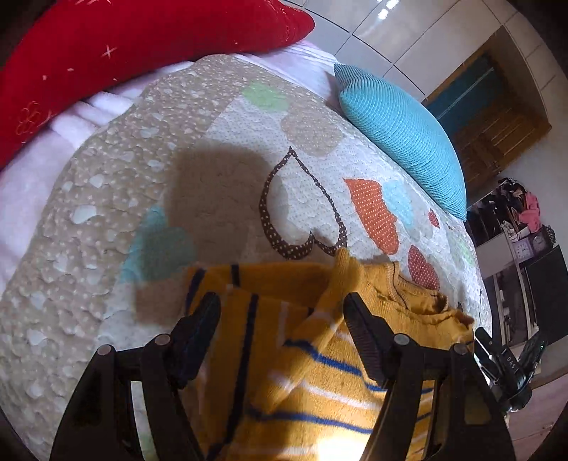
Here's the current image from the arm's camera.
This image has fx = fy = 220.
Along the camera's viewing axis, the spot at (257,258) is 16.4 centimetres out.
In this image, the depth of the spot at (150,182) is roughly 13.9 centimetres.
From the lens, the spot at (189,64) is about 23.2 centimetres away.
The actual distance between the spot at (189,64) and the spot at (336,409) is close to 41.7 centimetres.
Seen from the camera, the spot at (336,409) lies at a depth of 9.7 centimetres.
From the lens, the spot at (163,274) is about 12.1 centimetres away.
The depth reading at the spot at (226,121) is 20.9 centimetres.
